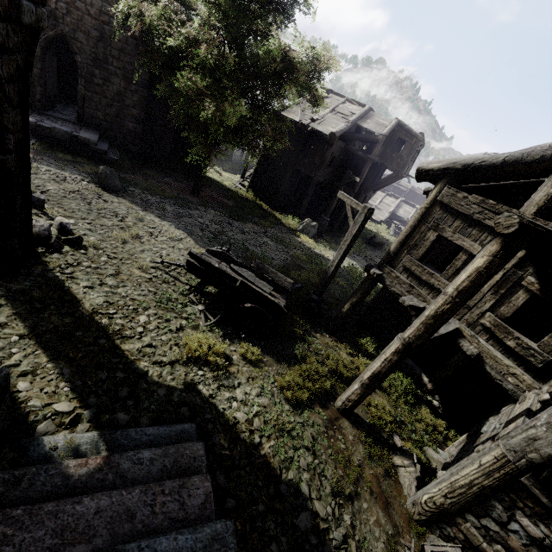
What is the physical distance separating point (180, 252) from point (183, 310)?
11.3 feet

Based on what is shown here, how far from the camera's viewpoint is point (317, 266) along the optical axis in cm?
1418

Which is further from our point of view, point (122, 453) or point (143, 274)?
point (143, 274)

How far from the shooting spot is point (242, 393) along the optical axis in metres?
5.88

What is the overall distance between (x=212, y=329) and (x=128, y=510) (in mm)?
4400

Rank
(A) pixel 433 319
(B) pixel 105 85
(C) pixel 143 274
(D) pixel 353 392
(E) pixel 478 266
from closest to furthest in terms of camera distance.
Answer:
(E) pixel 478 266
(A) pixel 433 319
(D) pixel 353 392
(C) pixel 143 274
(B) pixel 105 85

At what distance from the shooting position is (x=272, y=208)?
22.7 metres

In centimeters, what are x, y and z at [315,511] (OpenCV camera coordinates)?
(64, 385, 450)

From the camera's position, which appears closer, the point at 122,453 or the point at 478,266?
the point at 122,453

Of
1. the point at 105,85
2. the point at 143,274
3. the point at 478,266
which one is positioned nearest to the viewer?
the point at 478,266

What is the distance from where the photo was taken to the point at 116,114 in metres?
16.5

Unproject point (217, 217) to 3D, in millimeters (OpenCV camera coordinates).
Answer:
(-3233, -3233, 15328)

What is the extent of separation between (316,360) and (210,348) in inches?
130

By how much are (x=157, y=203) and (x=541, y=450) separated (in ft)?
47.9

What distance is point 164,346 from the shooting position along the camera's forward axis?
6004 mm

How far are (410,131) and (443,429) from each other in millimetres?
21238

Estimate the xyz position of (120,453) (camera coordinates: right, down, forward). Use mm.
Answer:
(-2051, 2335, 3637)

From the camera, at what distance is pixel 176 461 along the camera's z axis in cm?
378

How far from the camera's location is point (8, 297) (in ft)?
17.4

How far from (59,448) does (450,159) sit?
9.70m

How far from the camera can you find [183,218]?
42.9ft

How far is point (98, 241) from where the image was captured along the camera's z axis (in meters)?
8.12

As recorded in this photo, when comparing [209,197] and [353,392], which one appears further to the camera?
[209,197]
